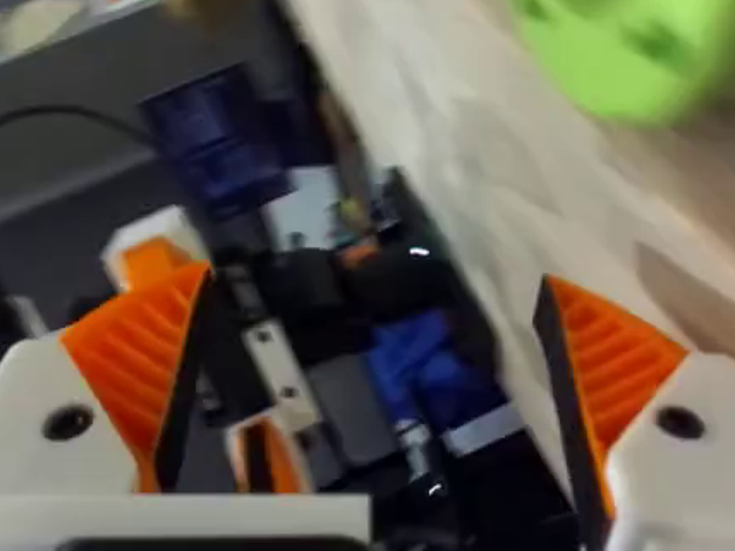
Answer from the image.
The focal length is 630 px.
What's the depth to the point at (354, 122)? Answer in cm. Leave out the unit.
72.7
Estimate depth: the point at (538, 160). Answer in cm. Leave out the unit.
25.5
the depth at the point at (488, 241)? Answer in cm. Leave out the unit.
37.1
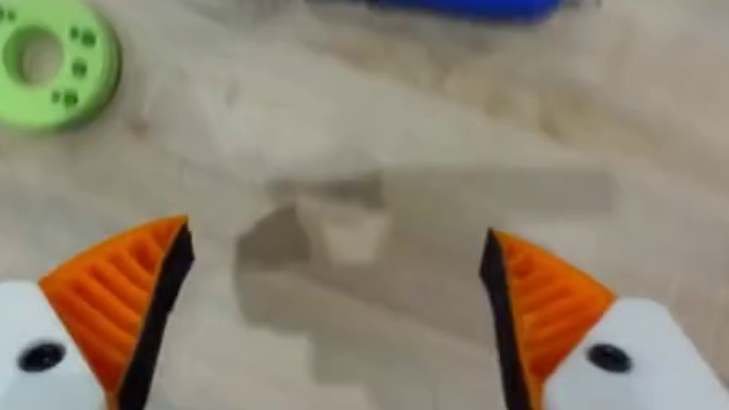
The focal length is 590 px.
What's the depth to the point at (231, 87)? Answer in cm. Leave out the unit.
35.8
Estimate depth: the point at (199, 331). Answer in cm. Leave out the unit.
36.0
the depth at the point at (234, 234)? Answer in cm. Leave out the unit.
35.9
